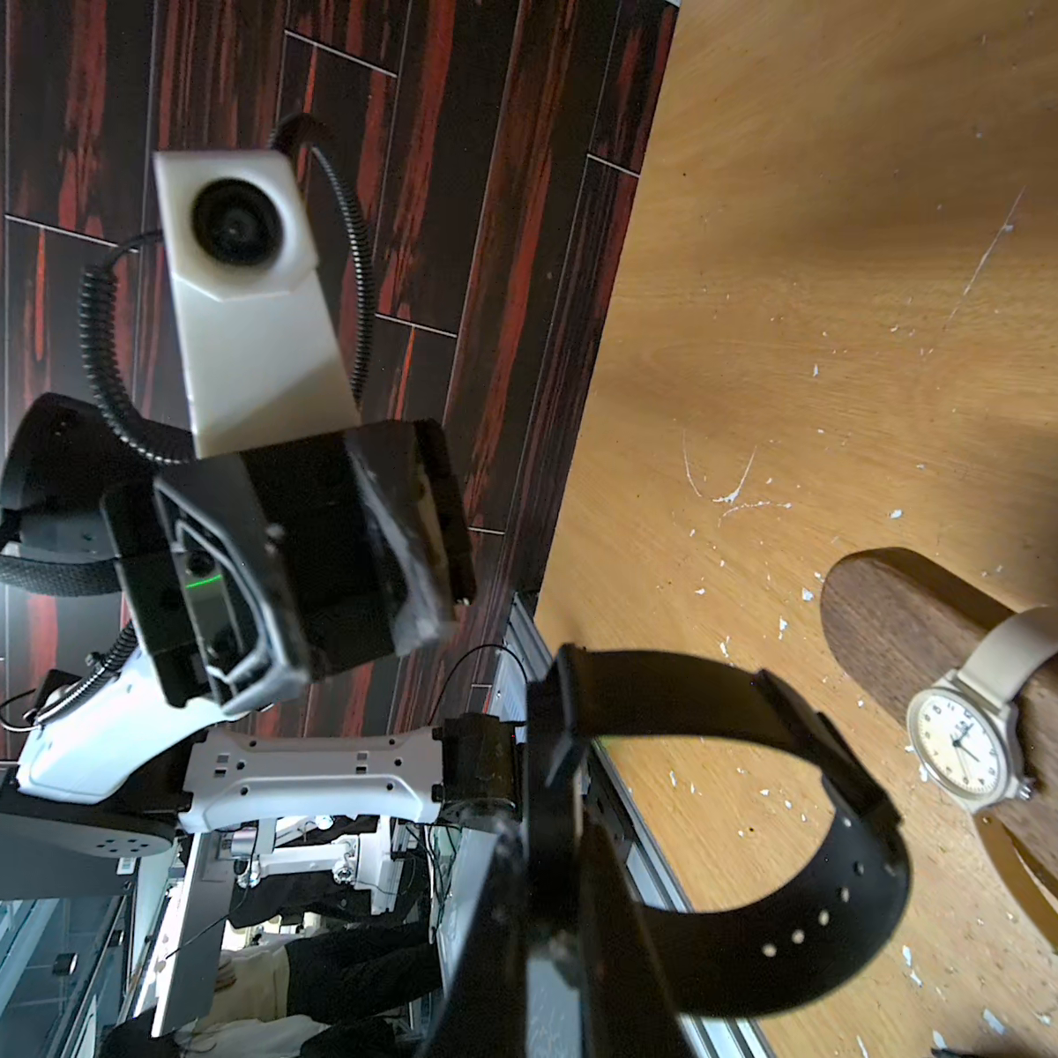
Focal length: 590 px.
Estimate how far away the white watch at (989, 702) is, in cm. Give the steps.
Real size ≈ 5.6 cm
Edges: (950, 795), (1030, 609)
Apparent size = sqrt((1030 - 950)^2 + (795 - 609)^2) = 202 px
Depth = focal length * real size / apparent size = 590 * 5.6 / 202 = 16.4 cm
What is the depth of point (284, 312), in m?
0.159
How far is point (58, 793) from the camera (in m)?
0.380
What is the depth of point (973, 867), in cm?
24.6
